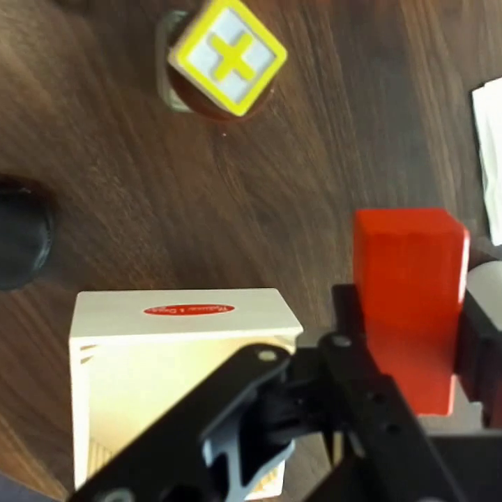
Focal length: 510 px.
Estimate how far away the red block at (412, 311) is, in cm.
14.5
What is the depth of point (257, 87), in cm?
17.6
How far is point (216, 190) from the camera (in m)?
0.332
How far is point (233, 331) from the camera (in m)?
0.304
